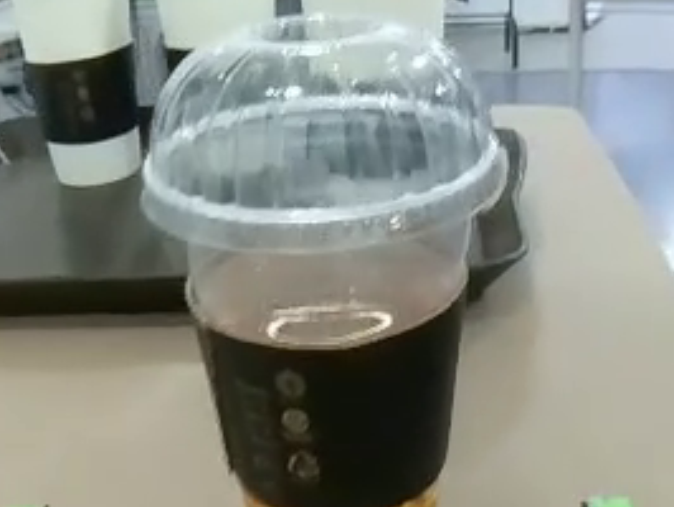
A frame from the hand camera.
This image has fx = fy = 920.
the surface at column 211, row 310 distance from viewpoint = 227 mm
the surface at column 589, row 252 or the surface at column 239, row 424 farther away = The surface at column 589, row 252
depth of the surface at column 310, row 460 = 234 mm
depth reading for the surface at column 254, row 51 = 212 mm
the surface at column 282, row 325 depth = 216 mm
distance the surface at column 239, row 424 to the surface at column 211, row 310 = 34 mm
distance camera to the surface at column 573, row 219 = 534 mm
